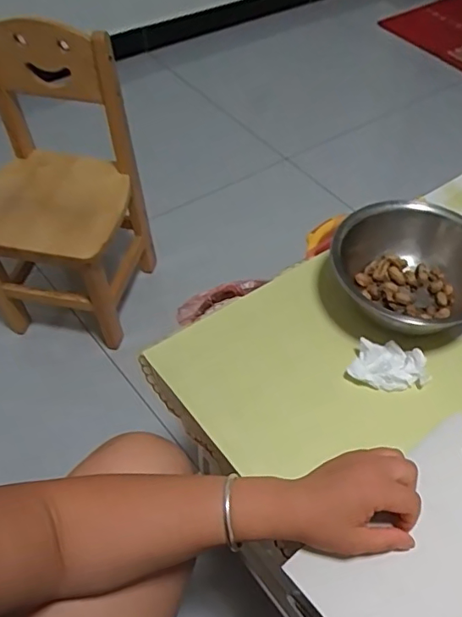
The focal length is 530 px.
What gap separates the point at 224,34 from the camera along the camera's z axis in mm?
1978

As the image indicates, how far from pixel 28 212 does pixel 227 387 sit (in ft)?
2.25

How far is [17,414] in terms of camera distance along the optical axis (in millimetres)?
1276

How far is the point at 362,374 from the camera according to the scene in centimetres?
55.1

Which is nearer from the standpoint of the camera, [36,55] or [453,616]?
[453,616]

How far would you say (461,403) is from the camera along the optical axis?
0.55 meters

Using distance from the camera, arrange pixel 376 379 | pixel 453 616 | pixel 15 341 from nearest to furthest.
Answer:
pixel 453 616 → pixel 376 379 → pixel 15 341

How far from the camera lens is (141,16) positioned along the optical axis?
1797mm

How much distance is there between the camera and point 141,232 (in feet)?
4.15

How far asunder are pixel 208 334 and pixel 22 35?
2.130 feet

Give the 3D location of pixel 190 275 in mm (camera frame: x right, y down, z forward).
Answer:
(-95, -74, 1361)

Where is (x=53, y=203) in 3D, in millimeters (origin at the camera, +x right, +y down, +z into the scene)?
(-329, -189, 1084)

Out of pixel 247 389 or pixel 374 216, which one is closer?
pixel 247 389

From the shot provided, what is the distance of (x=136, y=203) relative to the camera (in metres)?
1.22

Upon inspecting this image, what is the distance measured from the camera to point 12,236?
1.08m

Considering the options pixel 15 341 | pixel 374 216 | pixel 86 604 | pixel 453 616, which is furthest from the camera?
pixel 15 341

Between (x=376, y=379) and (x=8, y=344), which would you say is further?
(x=8, y=344)

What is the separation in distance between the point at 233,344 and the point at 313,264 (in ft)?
0.49

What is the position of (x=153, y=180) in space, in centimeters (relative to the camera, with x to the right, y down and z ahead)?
(-19.3, -31.9, 146.1)

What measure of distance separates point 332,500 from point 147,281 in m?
0.99

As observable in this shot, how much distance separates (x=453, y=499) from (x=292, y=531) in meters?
0.17

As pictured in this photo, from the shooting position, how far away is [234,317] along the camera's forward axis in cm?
62.3

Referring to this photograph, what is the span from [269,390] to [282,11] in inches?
78.10
